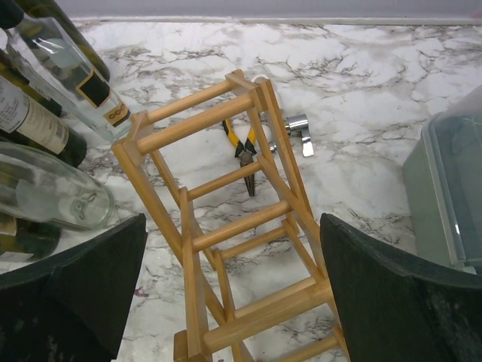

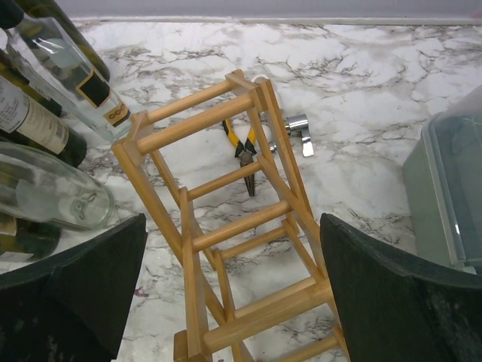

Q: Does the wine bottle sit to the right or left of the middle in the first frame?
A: left
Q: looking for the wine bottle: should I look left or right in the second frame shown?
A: left
